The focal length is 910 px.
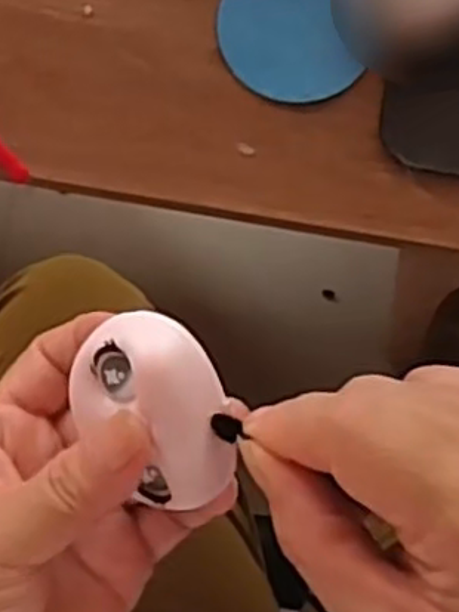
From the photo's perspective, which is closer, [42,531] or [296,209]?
[42,531]

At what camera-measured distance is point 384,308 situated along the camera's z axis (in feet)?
3.511

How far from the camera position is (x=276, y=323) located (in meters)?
1.082

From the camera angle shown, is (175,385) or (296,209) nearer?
(175,385)

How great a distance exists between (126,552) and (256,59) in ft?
0.593

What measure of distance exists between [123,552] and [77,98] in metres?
0.160

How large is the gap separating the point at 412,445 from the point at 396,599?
4.0 cm

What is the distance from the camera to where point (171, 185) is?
32.8 cm

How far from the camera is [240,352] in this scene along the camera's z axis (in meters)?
1.098

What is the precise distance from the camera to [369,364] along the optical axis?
1086 mm

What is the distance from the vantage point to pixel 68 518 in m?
0.248

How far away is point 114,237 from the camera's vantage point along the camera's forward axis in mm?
1064

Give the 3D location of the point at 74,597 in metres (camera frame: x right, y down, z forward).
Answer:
(-0.048, 0.090, 0.282)

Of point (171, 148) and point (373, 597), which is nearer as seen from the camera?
point (373, 597)

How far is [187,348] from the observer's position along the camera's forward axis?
0.827ft

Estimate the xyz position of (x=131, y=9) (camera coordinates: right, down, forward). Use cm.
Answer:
(-3.7, -11.2, 33.5)

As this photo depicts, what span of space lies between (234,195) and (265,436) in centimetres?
11.6

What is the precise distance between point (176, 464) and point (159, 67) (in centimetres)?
15.5

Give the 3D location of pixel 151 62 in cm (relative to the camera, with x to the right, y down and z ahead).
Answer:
(-2.9, -9.1, 33.3)

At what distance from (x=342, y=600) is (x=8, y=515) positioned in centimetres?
9.0

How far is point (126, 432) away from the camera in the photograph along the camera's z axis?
0.807ft
